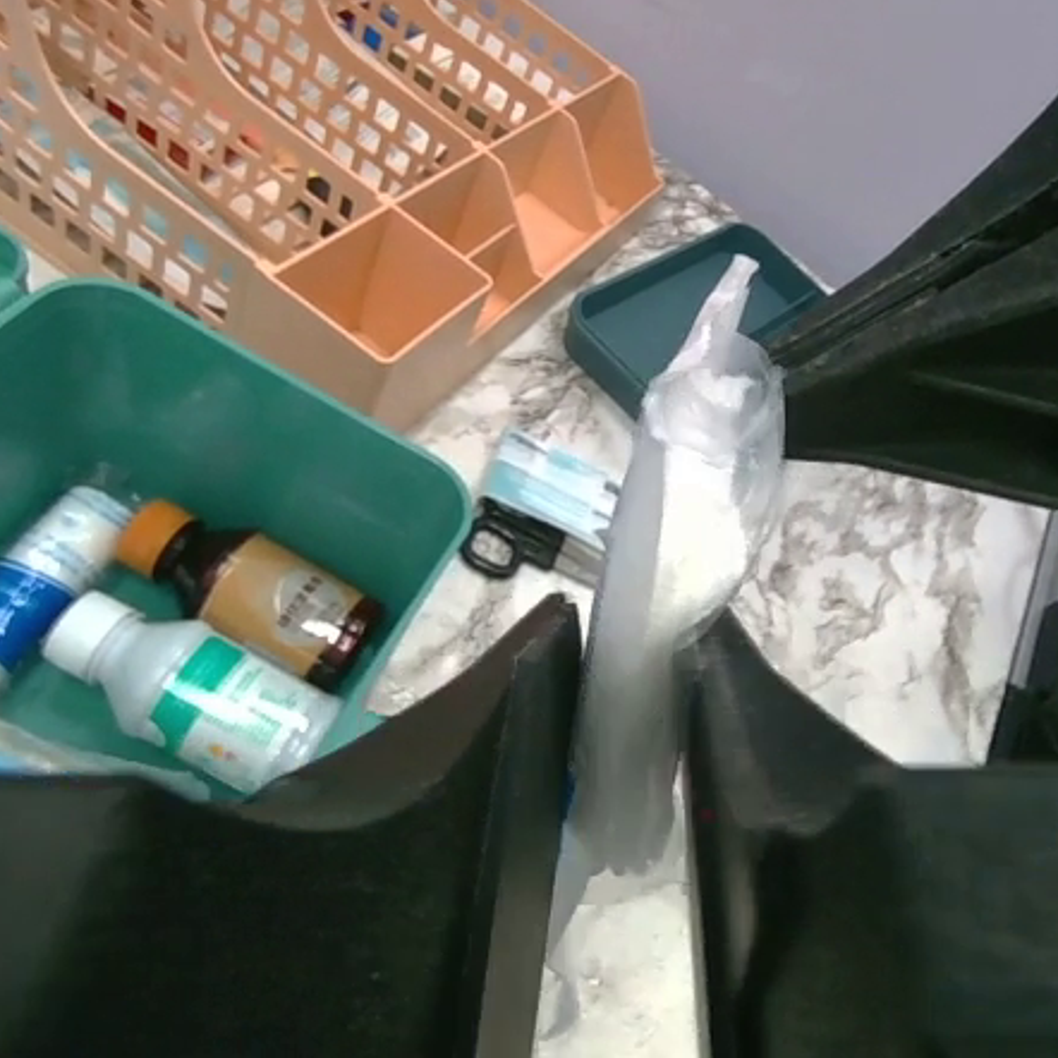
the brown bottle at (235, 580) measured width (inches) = 1.5
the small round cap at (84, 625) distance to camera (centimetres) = 32.6
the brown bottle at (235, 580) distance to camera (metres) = 0.355
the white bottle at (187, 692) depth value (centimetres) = 32.4
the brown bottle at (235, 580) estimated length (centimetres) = 10.0
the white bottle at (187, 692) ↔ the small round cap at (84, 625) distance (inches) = 1.7
